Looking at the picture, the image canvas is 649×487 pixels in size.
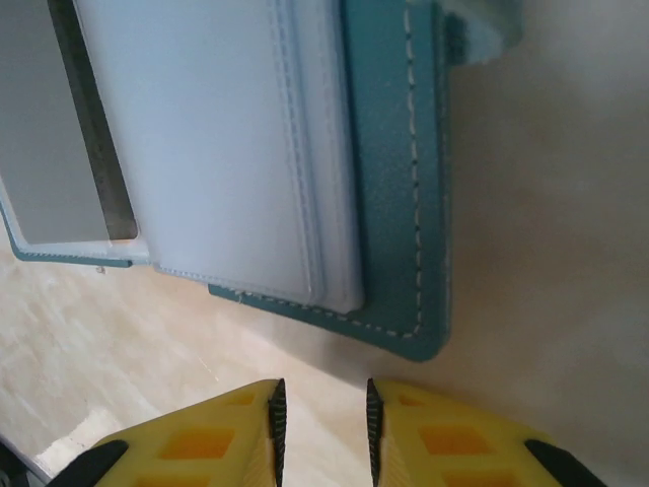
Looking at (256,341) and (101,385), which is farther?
(101,385)

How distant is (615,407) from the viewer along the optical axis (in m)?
0.070

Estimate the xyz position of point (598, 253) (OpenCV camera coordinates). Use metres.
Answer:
(0.044, 0.001, 0.063)

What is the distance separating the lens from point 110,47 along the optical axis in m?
0.077

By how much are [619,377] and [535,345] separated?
0.013 m

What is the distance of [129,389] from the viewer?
0.516 feet

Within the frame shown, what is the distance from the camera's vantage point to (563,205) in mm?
64

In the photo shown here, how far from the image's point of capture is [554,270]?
0.221ft

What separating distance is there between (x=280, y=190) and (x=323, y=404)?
6.6 centimetres

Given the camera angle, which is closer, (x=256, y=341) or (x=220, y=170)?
(x=220, y=170)

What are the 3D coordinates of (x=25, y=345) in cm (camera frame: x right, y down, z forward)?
(-14.9, 4.9, 19.7)

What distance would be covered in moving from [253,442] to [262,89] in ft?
0.184

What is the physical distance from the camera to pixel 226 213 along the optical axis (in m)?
0.074

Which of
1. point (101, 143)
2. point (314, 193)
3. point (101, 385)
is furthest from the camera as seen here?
point (101, 385)

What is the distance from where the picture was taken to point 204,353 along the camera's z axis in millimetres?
125

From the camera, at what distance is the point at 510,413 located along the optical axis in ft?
0.262

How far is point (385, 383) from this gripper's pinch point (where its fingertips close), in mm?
16

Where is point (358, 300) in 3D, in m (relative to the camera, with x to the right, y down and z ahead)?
(0.006, 0.009, 0.065)

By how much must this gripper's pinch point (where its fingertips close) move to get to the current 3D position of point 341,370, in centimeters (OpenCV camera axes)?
(0.3, -0.5, 0.5)

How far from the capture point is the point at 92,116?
92 millimetres

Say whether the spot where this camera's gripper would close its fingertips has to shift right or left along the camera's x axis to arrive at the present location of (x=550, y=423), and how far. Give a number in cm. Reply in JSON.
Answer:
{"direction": "right", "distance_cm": 4.3}

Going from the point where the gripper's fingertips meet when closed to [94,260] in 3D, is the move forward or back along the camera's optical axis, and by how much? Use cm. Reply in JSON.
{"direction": "forward", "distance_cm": 2.3}

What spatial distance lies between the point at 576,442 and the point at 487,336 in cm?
2.6

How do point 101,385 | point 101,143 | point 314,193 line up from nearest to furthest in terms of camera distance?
point 314,193
point 101,143
point 101,385

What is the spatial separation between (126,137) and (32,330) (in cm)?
15.3

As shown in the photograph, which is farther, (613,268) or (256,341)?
(256,341)

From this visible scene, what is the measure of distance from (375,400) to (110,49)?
0.289 ft
